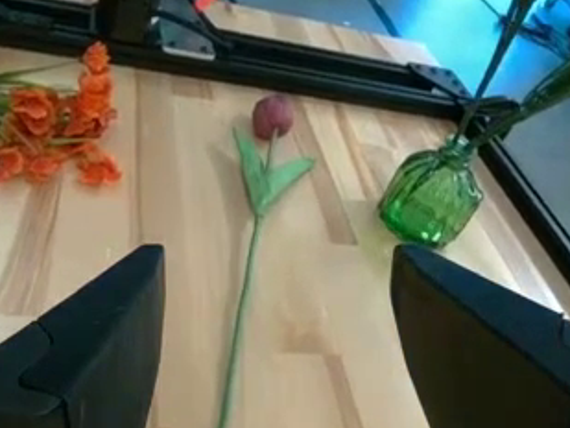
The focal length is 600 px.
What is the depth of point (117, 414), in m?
0.074
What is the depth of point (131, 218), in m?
0.408
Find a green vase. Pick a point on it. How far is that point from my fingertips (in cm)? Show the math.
Where the fingertips would meet: pixel (295, 274), depth: about 10.9 cm
Green vase: pixel (434, 198), depth: about 45.5 cm
Forward = object depth - fingertip depth = 45.5 - 10.9 = 34.6 cm
Right of the fingertips: about 14.0 cm
Down from the fingertips: about 0.1 cm
Distance = sqrt(forward^2 + right^2 + down^2) = sqrt(34.6^2 + 14.0^2 + 0.1^2) = 37.3 cm
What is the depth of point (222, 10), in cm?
71.4
